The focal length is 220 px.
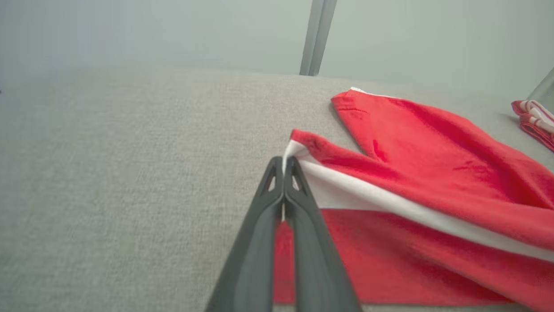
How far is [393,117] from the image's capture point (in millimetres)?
291

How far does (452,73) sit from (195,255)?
2.773ft

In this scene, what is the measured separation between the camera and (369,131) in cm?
24.8

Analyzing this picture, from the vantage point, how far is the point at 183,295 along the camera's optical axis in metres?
0.127

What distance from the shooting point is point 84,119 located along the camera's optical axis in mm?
219

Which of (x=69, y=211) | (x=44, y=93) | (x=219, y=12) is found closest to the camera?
(x=69, y=211)

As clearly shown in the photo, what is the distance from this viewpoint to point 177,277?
0.133 meters

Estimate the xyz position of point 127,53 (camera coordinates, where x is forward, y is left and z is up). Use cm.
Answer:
(56.1, 39.6, 27.0)

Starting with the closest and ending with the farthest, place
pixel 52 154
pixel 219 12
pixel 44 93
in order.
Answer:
pixel 52 154 → pixel 44 93 → pixel 219 12

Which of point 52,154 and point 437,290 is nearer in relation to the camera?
point 437,290

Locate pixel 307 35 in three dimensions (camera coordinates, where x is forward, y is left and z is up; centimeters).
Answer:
(58.3, -8.3, 32.5)

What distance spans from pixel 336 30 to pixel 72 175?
0.625m

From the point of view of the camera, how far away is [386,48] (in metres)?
0.604

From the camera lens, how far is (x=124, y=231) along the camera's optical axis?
0.479 ft

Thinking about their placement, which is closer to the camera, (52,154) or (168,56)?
(52,154)

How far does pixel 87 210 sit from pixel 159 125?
102 millimetres

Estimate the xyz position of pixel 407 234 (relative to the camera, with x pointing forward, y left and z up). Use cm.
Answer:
(16.1, -9.7, -5.8)

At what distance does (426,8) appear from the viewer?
0.531 metres

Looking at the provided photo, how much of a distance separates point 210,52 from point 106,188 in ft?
1.753

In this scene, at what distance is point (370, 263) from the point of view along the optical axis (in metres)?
0.158

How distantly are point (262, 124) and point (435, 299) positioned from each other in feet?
0.690

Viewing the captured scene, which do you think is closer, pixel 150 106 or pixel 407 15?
pixel 150 106

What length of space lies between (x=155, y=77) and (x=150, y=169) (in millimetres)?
181
